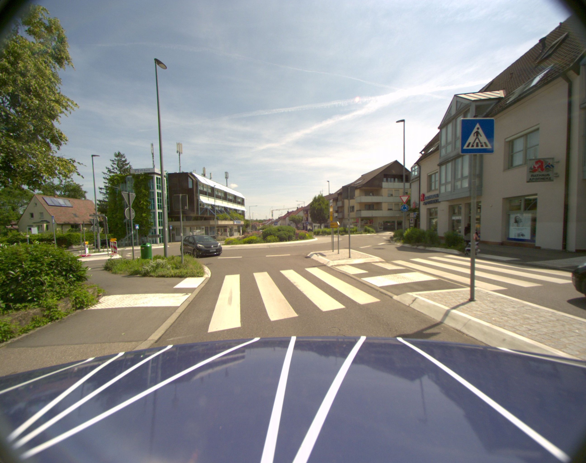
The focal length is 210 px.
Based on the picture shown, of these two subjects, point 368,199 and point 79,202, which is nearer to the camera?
point 368,199

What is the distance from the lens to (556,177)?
903 cm

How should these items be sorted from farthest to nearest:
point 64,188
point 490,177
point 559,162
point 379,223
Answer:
point 379,223 > point 490,177 > point 559,162 > point 64,188

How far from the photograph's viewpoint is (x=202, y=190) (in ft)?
142

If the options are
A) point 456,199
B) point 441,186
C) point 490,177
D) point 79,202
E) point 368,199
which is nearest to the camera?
point 490,177

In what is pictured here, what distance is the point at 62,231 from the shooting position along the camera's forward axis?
38659 mm

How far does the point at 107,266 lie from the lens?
936 cm

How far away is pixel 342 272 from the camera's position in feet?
25.5

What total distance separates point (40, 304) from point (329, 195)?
239ft

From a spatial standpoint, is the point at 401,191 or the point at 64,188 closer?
the point at 64,188

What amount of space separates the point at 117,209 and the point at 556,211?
171 feet

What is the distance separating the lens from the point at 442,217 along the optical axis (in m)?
17.5

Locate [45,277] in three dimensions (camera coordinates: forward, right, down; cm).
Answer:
(372, -450, 79)

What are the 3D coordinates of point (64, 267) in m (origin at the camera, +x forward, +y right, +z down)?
(4.13, -4.61, 0.68)

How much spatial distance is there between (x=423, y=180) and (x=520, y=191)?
1030 cm

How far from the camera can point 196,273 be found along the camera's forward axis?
24.3 ft

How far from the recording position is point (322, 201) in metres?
48.7

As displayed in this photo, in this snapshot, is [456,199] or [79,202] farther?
[79,202]

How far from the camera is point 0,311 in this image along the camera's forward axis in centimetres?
321

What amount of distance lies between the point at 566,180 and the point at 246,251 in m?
18.0

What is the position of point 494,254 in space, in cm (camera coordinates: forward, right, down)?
(973, 947, 100)

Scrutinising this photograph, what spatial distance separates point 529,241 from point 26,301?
1845 cm

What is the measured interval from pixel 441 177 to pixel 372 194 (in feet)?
86.5
